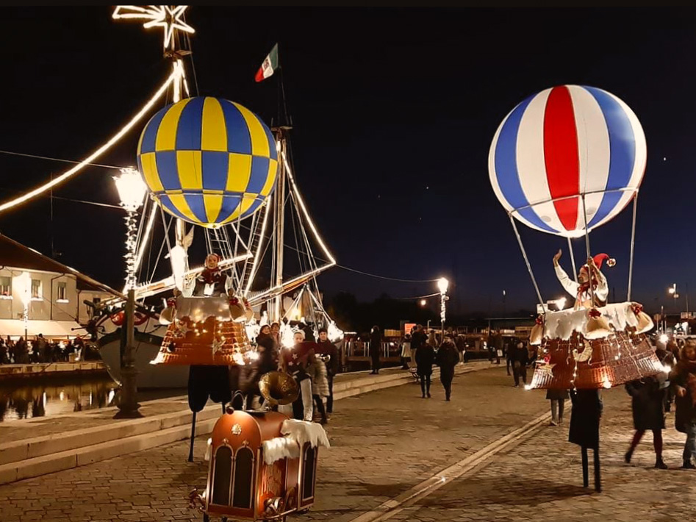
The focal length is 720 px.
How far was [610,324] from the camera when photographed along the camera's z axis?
7.85m

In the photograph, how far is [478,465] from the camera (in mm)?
9761

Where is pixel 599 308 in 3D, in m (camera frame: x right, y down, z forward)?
(2.76, 0.52, 7.92)

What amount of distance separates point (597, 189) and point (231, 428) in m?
4.85

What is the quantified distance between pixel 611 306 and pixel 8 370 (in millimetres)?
26173

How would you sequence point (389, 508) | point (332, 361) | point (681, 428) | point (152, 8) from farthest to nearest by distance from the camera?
point (152, 8), point (332, 361), point (681, 428), point (389, 508)

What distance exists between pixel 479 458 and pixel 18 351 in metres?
27.2

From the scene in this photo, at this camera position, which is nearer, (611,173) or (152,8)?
(611,173)

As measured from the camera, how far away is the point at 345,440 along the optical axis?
1170cm

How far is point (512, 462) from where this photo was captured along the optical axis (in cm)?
1002

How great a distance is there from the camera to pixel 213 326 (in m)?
9.29

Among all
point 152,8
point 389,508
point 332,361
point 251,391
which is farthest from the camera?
point 152,8

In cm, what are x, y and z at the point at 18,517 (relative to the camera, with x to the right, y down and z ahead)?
(-311, 242, 679)

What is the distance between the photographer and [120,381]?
2235 centimetres

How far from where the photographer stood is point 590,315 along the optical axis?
7676mm

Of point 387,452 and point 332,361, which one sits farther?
point 332,361

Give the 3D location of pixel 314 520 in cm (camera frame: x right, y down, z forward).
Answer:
(-31, 243, 676)

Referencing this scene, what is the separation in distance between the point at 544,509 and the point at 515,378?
1549 cm

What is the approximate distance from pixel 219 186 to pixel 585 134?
17.2 feet

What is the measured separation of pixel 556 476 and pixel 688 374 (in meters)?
2.04

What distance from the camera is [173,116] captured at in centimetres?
1052

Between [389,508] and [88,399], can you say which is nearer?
[389,508]

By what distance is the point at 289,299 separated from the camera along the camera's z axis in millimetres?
56368
